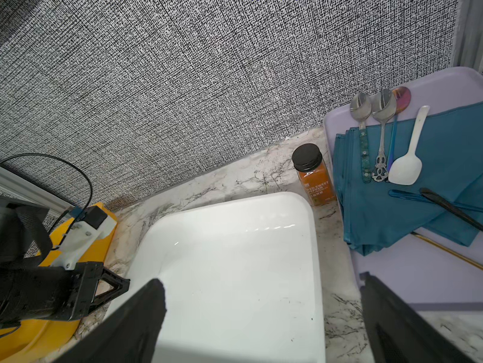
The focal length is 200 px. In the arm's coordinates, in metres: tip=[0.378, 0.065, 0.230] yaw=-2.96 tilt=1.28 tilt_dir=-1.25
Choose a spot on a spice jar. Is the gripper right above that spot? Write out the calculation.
Spice jar: at (308, 158)
Spot straight below the gripper: (345, 354)
Offset right in the image ≈ 0.021 m, ignoring height (the point only appears left of the landing spot because of the viewpoint)
Offset up in the image ≈ 0.201 m
Image right, in the arm's axes = (cos(yaw), sin(yaw)) = (cos(-2.96), sin(-2.96)) = (-0.984, -0.181)
Image up, in the arm's axes = (-sin(yaw), cos(yaw)) = (0.181, -0.984)
Move = offset right × image right + offset up × image up = 0.021 × (-0.984, -0.181) + 0.201 × (0.181, -0.984) = (0.016, -0.202) m
New position = tip + move = (0.378, 0.065) + (0.016, -0.202) = (0.394, -0.137) m
Length of the move = √(0.016² + (-0.202)²) = 0.203 m
Lined up (within 0.02 m)? 0.203 ≥ 0.02, so no
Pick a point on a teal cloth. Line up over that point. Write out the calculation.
Teal cloth: at (471, 152)
Spot straight below the gripper: (345, 354)
Offset right in the image ≈ 0.234 m
Offset up in the image ≈ 0.198 m
Image right, in the arm's axes = (cos(yaw), sin(yaw)) = (cos(-2.96), sin(-2.96)) = (-0.984, -0.181)
Image up, in the arm's axes = (-sin(yaw), cos(yaw)) = (0.181, -0.984)
Move = offset right × image right + offset up × image up = 0.234 × (-0.984, -0.181) + 0.198 × (0.181, -0.984) = (-0.194, -0.237) m
New position = tip + move = (0.378, 0.065) + (-0.194, -0.237) = (0.184, -0.172) m
Length of the move = √((-0.194)² + (-0.237)²) = 0.306 m
Lined up already (within 0.02 m)? 0.306 ≥ 0.02, so no
